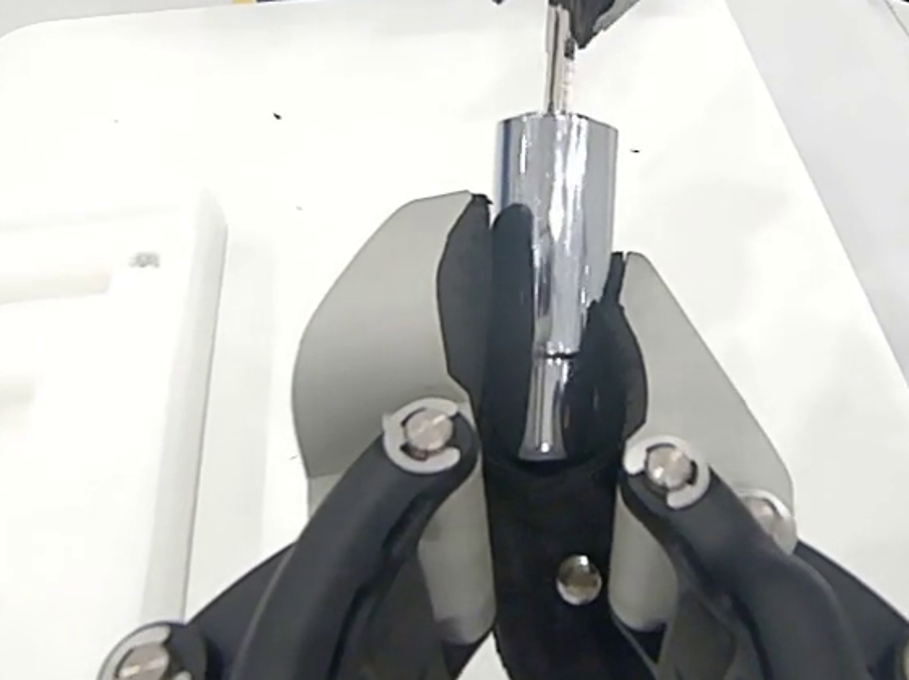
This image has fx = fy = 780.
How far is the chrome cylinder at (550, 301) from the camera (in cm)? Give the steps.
True size ≈ 5.0 cm
Edge pixels: (544, 459), (558, 111)
Size in pixels = √((558 - 544)² + (459 - 111)²) = 348 px
Depth = focal length × true size / size in pixels = 780 × 5.0 / 348 = 11.2 cm
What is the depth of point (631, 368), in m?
0.105
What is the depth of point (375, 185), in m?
0.512
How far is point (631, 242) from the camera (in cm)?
48.9
